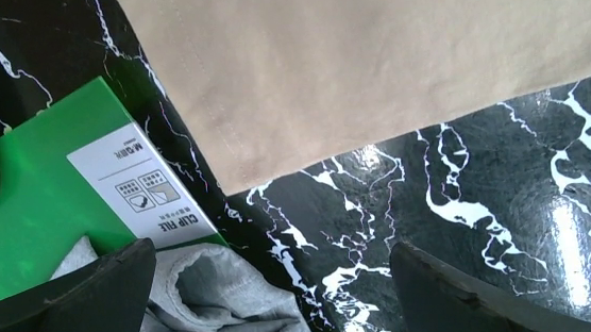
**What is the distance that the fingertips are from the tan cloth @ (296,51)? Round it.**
That's about 8 cm.

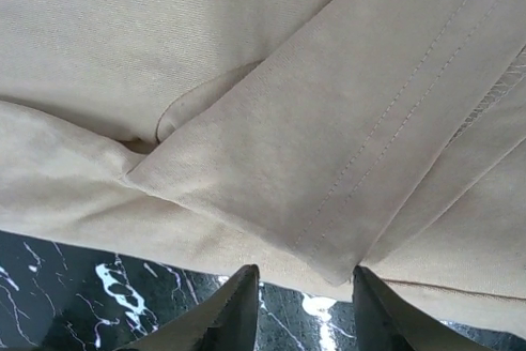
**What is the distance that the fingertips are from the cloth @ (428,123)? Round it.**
That's about 7 cm.

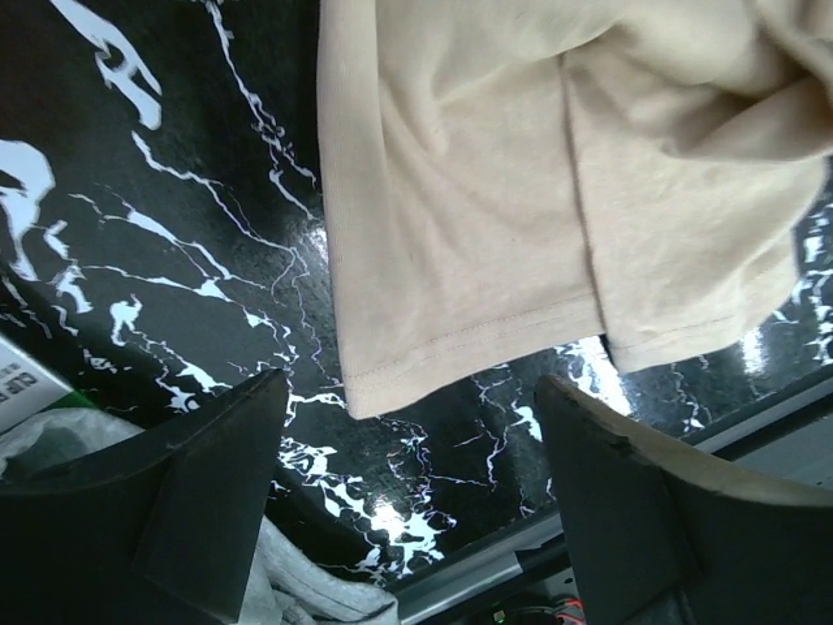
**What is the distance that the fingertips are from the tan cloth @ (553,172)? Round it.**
That's about 10 cm.

